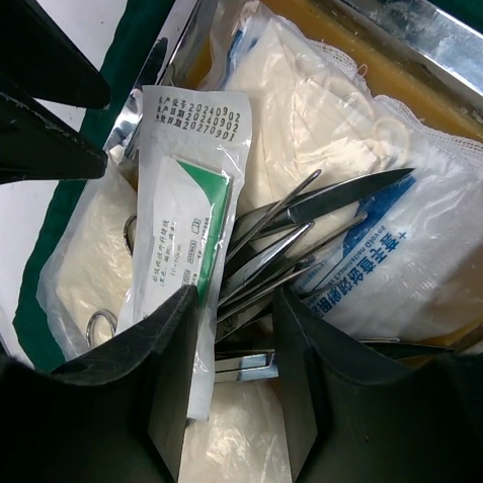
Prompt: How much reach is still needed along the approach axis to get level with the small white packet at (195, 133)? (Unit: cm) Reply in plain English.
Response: The fingertips would draw even with the small white packet at (195, 133) after a forward move of 4.5 centimeters.

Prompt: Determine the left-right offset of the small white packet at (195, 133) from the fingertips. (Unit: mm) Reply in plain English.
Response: The TCP must translate sideways to align with the small white packet at (195, 133), by 12 millimeters left.

